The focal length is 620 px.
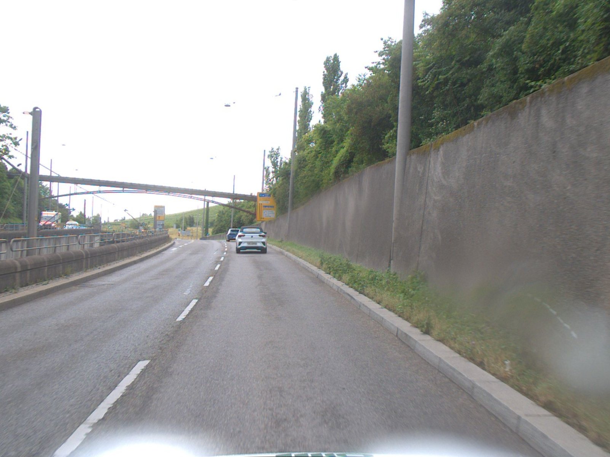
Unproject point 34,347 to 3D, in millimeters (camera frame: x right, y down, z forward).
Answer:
(-3480, 1459, 7857)

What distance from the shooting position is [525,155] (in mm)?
8831

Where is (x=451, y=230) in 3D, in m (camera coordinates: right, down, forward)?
(2.76, 0.04, 11.70)

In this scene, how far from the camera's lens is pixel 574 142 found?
743 centimetres

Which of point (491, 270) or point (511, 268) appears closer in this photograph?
point (511, 268)

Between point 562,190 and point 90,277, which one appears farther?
point 90,277

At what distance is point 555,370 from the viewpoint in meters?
5.53

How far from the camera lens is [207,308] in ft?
38.4

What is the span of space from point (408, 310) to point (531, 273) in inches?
90.5

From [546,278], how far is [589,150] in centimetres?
160

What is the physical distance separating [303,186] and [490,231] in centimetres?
4060

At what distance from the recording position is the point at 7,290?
1222 centimetres

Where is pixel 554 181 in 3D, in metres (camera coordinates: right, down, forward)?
(3.15, -0.56, 7.85)

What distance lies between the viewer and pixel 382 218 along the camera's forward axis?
58.7 feet

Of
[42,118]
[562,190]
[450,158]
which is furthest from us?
[42,118]

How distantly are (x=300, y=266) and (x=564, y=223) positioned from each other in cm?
1777

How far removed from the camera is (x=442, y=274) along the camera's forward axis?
39.0 ft

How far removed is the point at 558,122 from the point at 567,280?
6.58ft

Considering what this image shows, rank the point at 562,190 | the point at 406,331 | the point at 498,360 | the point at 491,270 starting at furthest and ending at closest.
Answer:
the point at 491,270, the point at 406,331, the point at 562,190, the point at 498,360

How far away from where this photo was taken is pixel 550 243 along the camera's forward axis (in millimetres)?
7739

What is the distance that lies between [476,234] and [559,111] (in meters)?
2.83

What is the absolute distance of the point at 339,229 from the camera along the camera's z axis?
2593cm

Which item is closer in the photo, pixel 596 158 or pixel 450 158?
pixel 596 158
